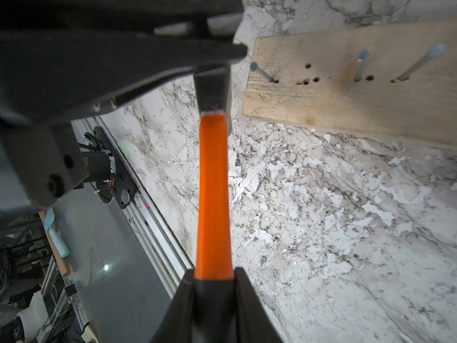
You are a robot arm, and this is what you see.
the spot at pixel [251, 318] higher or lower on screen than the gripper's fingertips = lower
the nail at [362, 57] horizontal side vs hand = right
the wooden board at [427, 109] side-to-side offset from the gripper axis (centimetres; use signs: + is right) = +16.1
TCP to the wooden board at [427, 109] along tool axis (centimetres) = 8.5
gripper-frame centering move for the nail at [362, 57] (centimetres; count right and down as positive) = +12.3, -9.5
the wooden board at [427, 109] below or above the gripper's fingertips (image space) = above
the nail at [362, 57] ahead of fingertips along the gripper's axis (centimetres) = 11.6
